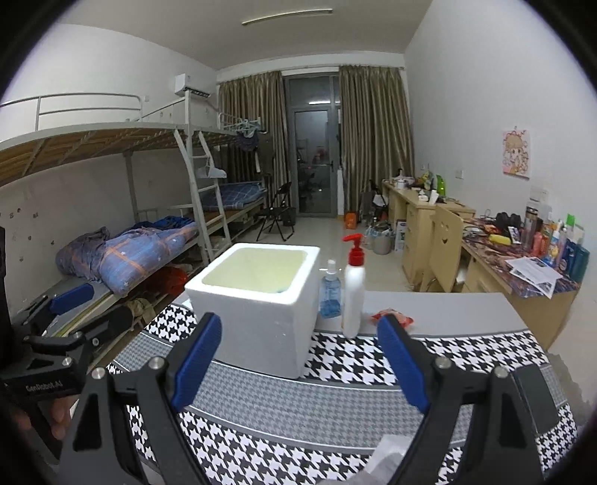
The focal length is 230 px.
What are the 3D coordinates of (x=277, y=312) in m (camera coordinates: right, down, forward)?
(-0.026, 0.071, 0.275)

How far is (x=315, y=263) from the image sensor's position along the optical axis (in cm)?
38.2

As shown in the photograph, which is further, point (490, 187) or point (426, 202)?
point (426, 202)

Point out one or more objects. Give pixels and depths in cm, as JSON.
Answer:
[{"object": "blue sanitizer bottle", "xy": [331, 294], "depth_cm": 45.9}]

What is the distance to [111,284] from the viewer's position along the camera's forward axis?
3.345ft

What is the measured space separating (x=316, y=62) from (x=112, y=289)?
13.719 ft

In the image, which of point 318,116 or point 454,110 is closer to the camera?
point 454,110

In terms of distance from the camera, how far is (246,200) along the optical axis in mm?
3232

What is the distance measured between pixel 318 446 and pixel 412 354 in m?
0.255

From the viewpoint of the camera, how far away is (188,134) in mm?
1670

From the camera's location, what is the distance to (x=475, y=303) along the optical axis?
1.486 ft

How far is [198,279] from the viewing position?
327 millimetres

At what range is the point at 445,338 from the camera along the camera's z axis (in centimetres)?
37.2

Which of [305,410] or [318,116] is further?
[318,116]

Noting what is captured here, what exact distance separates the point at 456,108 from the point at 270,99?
2.944 meters

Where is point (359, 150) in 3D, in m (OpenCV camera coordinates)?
(0.977, -1.675, 3.349)

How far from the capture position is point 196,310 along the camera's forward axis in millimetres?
319

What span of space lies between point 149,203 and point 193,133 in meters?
1.113
